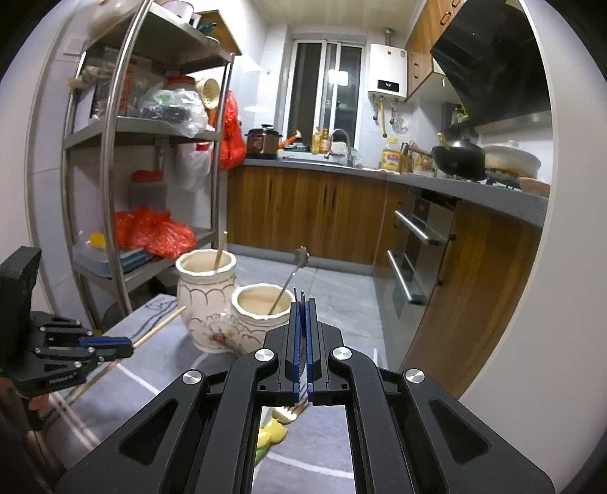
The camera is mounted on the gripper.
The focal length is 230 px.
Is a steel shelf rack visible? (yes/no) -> yes
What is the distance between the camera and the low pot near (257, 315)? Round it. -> about 25 cm
